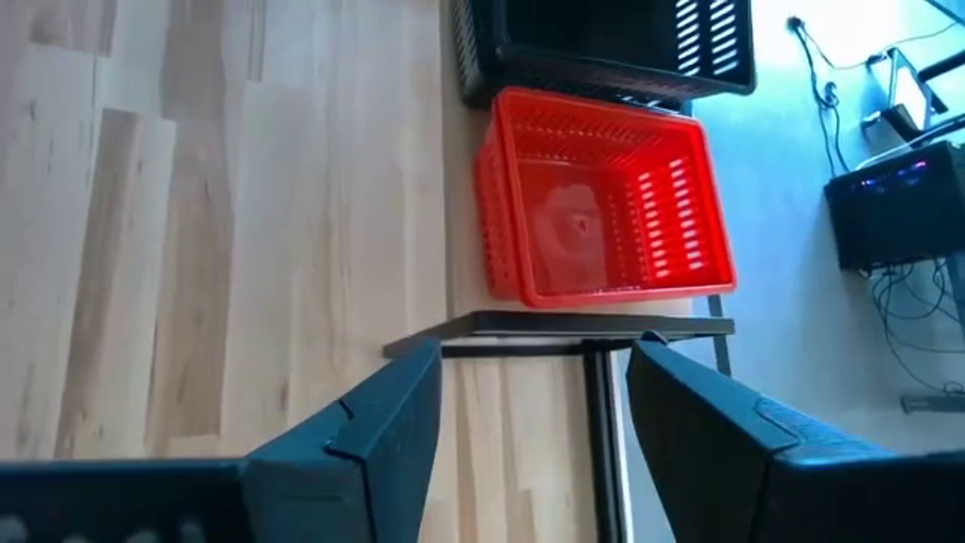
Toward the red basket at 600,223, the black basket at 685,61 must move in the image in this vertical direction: down.
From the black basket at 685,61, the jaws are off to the left as seen in the photo.
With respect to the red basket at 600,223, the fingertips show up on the left side of the frame.
